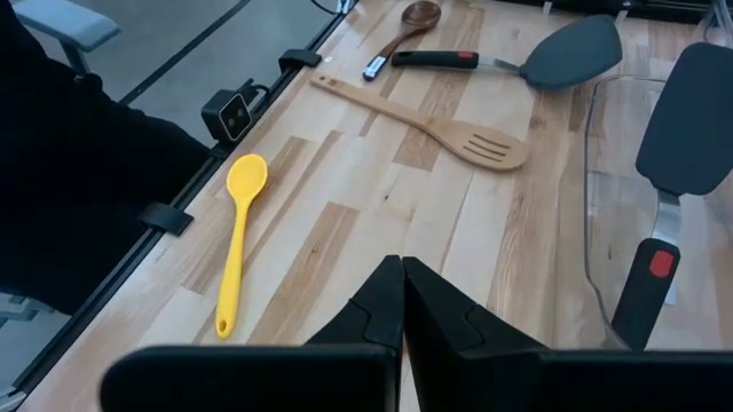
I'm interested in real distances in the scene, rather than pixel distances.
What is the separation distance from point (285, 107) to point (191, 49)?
205.0cm

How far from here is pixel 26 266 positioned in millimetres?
614

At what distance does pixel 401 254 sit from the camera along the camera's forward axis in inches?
13.85

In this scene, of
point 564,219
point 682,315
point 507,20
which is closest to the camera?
point 682,315

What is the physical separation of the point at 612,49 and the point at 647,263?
27.5cm

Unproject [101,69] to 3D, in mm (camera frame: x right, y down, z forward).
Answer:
(-1492, -776, 2080)

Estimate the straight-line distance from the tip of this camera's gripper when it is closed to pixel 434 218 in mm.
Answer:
272

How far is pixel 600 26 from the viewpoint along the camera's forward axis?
0.454m

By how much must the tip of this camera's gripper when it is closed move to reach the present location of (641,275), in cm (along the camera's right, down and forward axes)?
(19.2, 3.1, 16.3)

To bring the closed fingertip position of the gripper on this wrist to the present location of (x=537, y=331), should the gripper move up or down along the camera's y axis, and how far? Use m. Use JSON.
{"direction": "down", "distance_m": 0.083}

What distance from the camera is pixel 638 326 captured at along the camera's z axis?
263mm

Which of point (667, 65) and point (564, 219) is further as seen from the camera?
point (667, 65)

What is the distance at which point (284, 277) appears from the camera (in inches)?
13.55

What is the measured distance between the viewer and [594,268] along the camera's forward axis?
0.333 meters

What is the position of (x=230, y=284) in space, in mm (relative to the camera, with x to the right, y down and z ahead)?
(-120, 68, 330)

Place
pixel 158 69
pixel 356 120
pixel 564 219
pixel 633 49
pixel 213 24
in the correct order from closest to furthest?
pixel 564 219 < pixel 356 120 < pixel 633 49 < pixel 158 69 < pixel 213 24

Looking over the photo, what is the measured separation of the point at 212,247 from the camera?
0.367m

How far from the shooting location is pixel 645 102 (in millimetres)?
456

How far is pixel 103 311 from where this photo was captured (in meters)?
0.333

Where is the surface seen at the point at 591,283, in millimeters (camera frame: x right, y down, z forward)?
(196, 66, 325)

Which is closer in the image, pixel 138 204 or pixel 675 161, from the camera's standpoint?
pixel 675 161

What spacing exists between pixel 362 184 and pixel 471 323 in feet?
1.121

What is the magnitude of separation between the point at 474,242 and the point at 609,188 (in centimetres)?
16.0

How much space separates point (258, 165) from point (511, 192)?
273 millimetres

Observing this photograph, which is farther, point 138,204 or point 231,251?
point 138,204

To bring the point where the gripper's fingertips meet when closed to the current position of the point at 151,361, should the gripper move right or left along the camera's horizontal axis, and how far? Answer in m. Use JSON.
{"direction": "left", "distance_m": 0.031}

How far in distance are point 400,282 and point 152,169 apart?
79.2 centimetres
